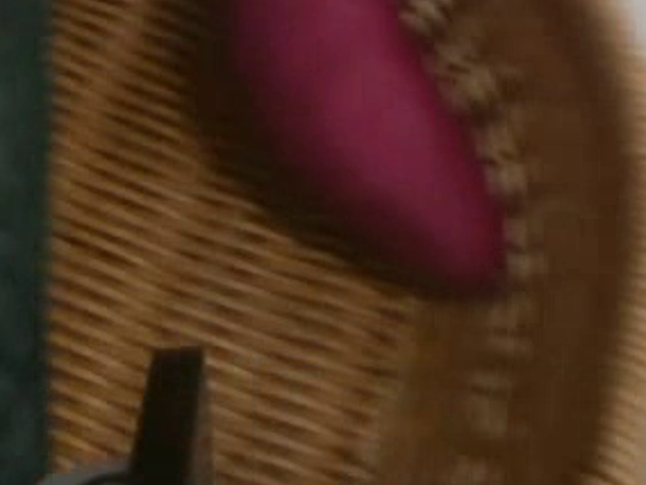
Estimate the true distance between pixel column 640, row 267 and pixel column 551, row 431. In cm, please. 4.0 cm.
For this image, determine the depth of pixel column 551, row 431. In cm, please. 29.3 cm.
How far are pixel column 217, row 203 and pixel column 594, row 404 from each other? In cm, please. 10.9 cm.
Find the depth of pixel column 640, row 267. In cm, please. 28.1 cm.
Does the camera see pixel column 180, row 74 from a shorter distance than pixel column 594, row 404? No.
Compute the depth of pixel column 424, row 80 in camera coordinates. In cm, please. 32.5 cm.
